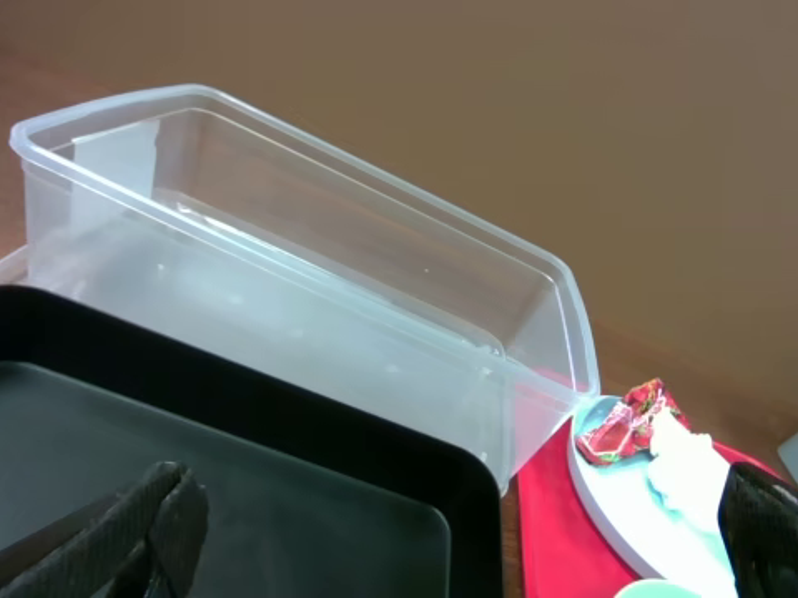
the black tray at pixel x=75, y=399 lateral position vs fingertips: 7.4 inches to the left.
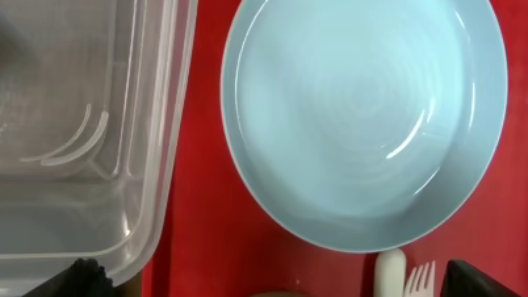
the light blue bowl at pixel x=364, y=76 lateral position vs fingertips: 2.1 inches to the right.
